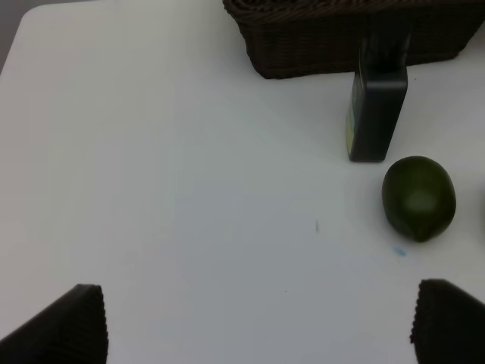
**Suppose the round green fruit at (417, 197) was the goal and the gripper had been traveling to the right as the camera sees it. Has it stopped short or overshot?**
stopped short

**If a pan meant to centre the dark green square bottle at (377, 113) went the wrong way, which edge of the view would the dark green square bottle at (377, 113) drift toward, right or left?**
right

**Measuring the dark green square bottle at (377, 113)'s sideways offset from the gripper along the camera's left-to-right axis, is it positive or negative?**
positive

